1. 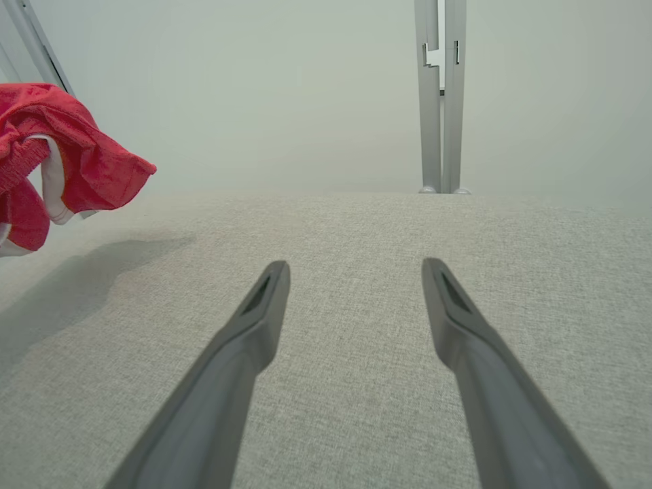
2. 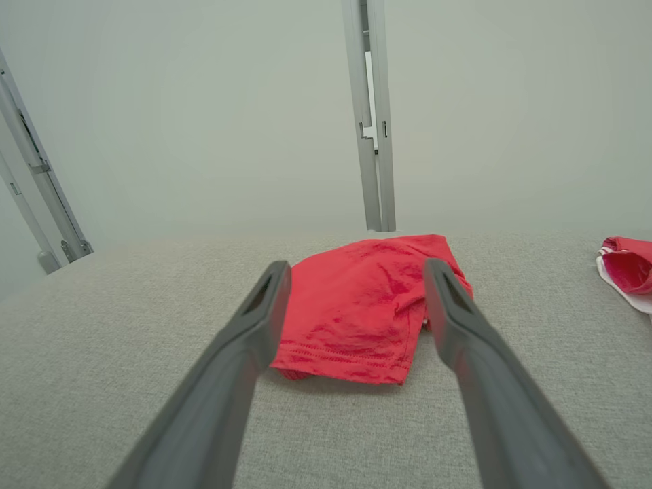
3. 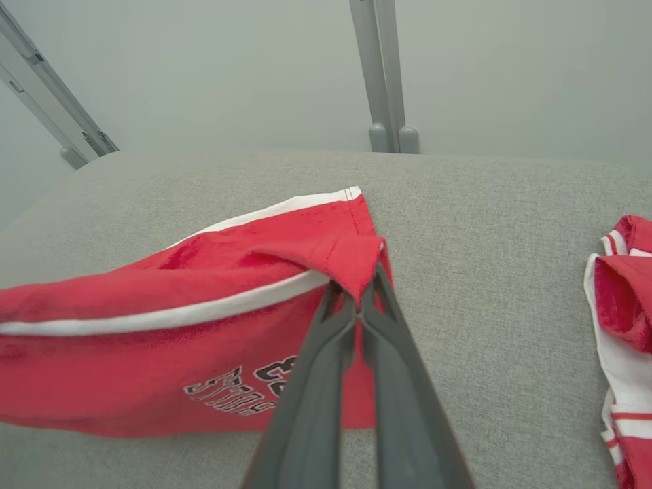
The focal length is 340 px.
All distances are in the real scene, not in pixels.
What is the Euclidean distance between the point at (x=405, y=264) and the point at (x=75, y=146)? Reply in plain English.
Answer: The distance is about 132.2 cm.
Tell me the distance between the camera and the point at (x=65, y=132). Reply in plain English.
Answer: Estimated at 113.1 cm.
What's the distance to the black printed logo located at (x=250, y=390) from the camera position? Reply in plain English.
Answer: I'd say 16.6 cm.
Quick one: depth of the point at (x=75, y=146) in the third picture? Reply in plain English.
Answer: The point at (x=75, y=146) in the third picture sits about 116.5 cm away.
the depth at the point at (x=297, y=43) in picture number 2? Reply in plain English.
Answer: Maybe 72.0 cm.
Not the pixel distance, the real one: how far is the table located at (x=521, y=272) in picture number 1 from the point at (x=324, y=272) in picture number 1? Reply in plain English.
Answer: Approximately 15.0 cm.
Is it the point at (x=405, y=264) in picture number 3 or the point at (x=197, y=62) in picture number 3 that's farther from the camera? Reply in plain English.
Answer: The point at (x=197, y=62) in picture number 3 is the more distant one.
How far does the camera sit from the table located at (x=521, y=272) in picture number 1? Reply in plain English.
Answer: Roughly 23.6 cm.
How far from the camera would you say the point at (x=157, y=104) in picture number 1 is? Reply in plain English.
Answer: The point at (x=157, y=104) in picture number 1 sits about 89.0 cm away.
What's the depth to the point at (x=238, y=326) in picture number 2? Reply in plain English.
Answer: Approximately 8.5 cm.
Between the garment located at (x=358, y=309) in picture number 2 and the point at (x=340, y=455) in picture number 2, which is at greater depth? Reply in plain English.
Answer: The garment located at (x=358, y=309) in picture number 2 is further.
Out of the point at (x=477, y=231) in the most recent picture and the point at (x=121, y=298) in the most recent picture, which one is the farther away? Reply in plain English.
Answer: It's the point at (x=477, y=231) in the most recent picture.
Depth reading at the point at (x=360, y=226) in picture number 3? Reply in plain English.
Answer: It's 32.4 cm away.
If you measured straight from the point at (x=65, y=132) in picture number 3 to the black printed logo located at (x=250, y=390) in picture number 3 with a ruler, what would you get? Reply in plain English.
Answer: 134.5 cm
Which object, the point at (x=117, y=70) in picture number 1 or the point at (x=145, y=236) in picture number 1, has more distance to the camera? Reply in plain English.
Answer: Farther: the point at (x=117, y=70) in picture number 1
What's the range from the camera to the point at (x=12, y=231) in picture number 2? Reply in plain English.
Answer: 103.1 cm.
